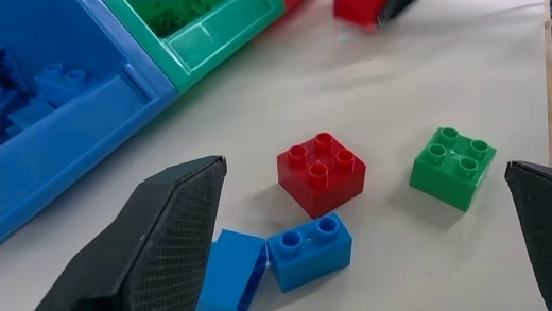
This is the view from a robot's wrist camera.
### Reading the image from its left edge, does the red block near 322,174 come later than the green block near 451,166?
No.

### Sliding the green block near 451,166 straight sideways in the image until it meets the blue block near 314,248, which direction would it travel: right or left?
Left.

